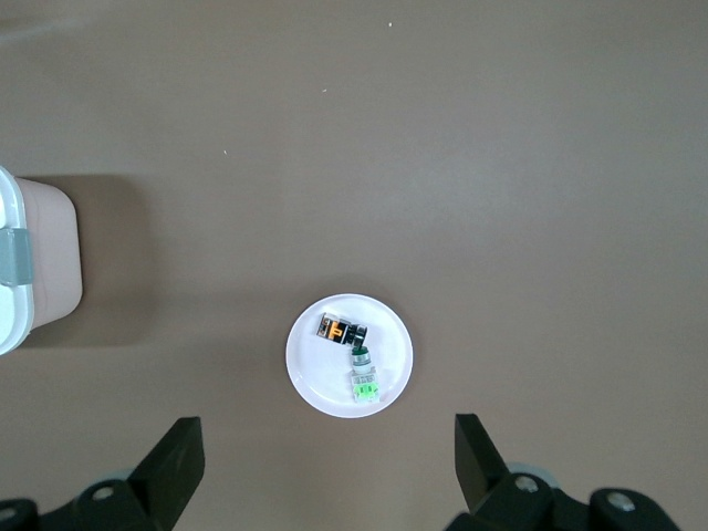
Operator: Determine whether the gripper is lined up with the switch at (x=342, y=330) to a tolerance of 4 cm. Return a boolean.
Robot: false
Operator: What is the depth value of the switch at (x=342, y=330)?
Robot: 60.6 cm
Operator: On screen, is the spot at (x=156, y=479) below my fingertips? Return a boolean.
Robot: true
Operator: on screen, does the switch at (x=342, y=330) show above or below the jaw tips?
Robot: above
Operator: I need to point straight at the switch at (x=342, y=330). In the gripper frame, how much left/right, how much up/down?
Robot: left by 0.5 cm; down by 8.0 cm
